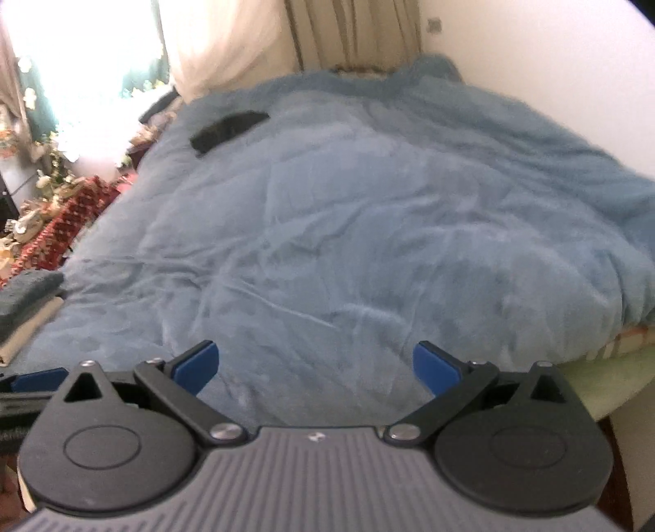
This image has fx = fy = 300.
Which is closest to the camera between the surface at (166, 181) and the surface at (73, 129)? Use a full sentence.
Between the surface at (166, 181) and the surface at (73, 129), the one that comes first in depth is the surface at (166, 181).

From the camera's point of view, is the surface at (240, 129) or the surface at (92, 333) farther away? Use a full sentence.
Comparing the surface at (92, 333) with the surface at (240, 129), the object at greater depth is the surface at (240, 129).

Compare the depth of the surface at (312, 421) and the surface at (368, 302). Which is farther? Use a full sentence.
For the surface at (312, 421) versus the surface at (368, 302), the deeper object is the surface at (368, 302).

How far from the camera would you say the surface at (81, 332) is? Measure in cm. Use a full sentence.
Looking through the camera, the surface at (81, 332) is about 36.4 centimetres away.

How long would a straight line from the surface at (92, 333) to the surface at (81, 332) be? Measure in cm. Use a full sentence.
Taking depth into account, the surface at (92, 333) and the surface at (81, 332) are 2.6 centimetres apart.

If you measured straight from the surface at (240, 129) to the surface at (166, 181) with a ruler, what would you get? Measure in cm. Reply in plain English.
Straight-line distance, the surface at (240, 129) to the surface at (166, 181): 48.3 centimetres.

